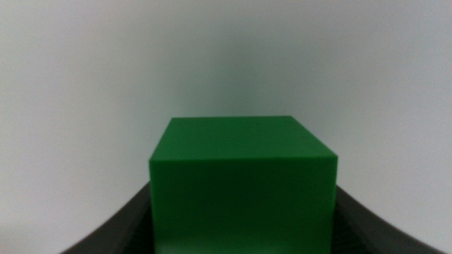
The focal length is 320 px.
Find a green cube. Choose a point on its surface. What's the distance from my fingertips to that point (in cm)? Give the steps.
Where the fingertips would meet: at (241, 214), depth ≈ 11.9 cm
Green cube: at (242, 176), depth ≈ 10.3 cm
Forward = object depth - fingertip depth = 10.3 - 11.9 = -1.6 cm
Right of the fingertips ≈ 0.0 cm
Down from the fingertips ≈ -1.7 cm
Total distance = √(forward² + right² + down²) = √((-1.6)² + 0.0² + (-1.7)²) = 2.3 cm
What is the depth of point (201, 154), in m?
0.10
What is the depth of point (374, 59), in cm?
17.3
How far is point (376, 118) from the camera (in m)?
0.18
